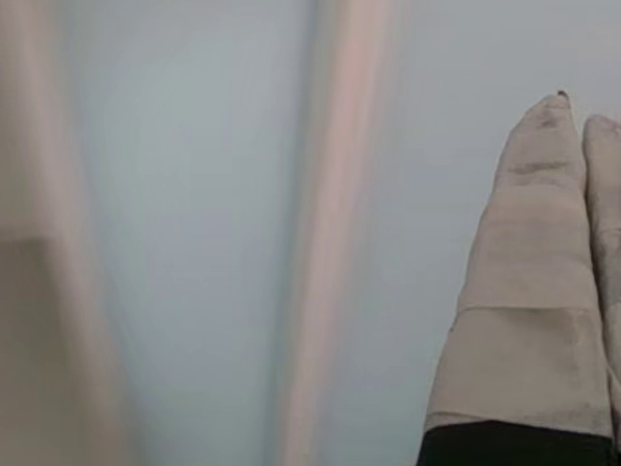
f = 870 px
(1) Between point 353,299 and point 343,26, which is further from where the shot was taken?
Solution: point 353,299
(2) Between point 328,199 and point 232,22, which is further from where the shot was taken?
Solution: point 328,199
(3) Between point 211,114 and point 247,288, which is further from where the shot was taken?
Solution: point 247,288
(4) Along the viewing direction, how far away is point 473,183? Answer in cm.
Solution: 60.9 centimetres
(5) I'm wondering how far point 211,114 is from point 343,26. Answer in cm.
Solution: 10.0 centimetres
